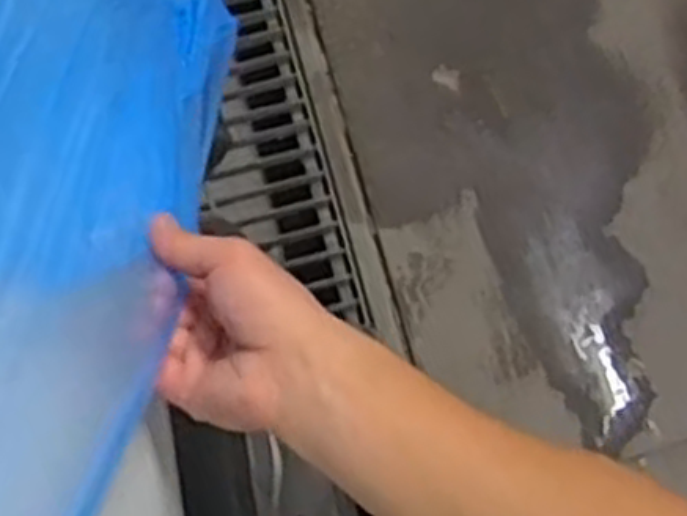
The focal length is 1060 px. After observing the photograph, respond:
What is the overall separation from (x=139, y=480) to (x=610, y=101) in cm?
115.2

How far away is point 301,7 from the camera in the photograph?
64.79 inches

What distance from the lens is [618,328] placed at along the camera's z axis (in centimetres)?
145.6

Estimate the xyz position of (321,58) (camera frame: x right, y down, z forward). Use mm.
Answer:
(-29, -307, 1614)

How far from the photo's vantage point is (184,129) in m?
0.694

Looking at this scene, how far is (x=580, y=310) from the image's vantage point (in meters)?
1.462

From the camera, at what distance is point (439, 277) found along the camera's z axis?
4.896 ft

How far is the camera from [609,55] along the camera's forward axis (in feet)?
5.044

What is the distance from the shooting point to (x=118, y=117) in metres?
0.633

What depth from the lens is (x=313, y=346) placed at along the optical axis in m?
0.485

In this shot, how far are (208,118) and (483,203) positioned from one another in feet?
2.657

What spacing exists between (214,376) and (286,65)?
1187 millimetres

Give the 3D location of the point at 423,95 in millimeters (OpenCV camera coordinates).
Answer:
(125, -247, 1578)

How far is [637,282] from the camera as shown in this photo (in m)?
1.463

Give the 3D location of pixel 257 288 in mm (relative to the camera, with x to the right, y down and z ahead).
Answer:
(-38, 13, 501)
